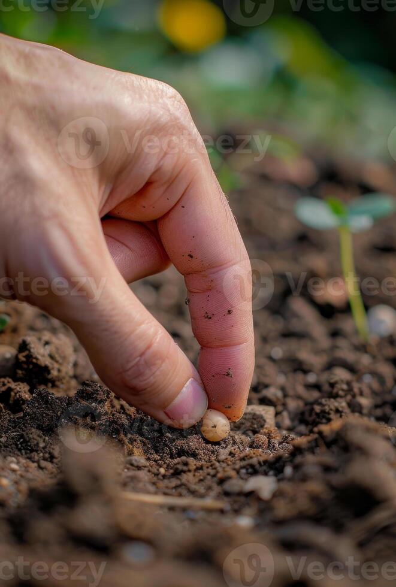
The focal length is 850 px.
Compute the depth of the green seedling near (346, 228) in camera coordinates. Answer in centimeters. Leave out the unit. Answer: 30.0
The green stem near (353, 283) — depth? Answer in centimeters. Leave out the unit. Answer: 30.1
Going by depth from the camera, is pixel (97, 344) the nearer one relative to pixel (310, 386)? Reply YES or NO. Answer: YES
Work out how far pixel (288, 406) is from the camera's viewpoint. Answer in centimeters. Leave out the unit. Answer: 25.9
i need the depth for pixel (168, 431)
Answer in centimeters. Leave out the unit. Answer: 23.0
